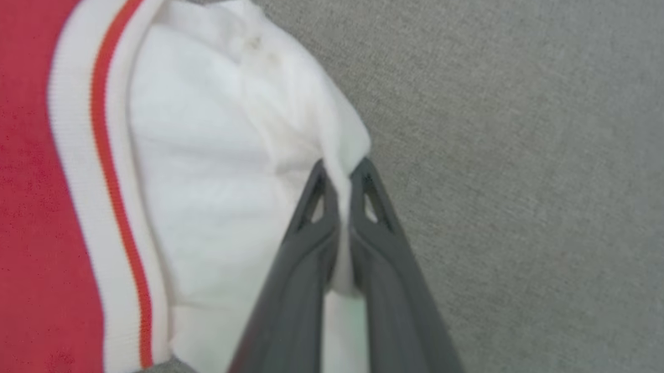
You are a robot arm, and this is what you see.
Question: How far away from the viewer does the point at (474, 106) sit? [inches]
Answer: 7.5

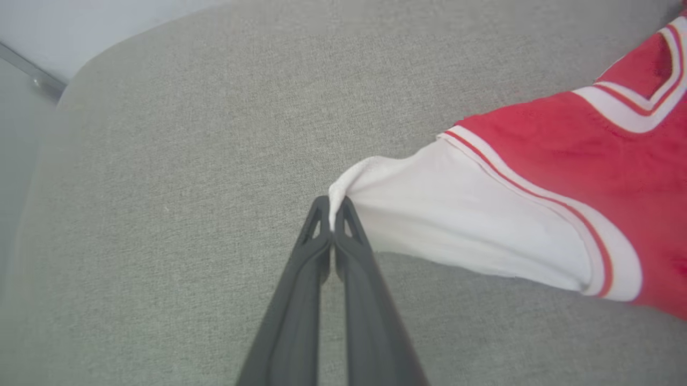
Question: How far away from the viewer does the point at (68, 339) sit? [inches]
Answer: 7.2

